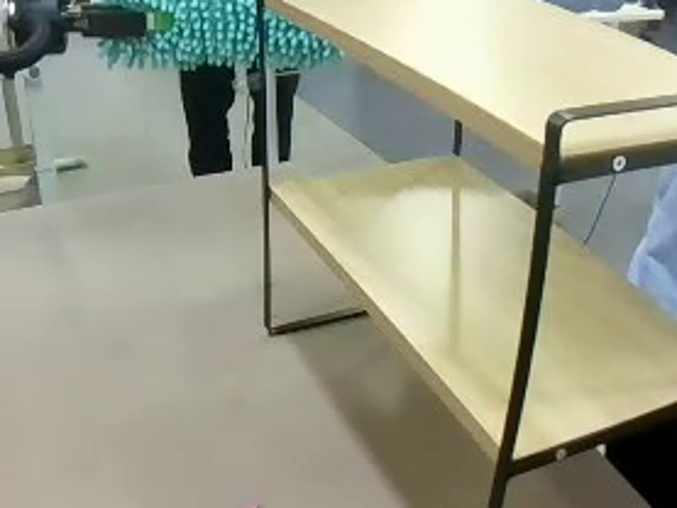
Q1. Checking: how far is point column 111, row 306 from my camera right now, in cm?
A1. 91.2cm.

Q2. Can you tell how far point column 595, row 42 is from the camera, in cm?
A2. 58.0cm.

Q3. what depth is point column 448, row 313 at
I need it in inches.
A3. 24.2in.

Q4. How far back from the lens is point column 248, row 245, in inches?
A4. 40.6in.

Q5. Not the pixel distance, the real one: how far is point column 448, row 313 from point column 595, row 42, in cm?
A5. 21.3cm.

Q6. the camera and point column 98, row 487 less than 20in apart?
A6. No.

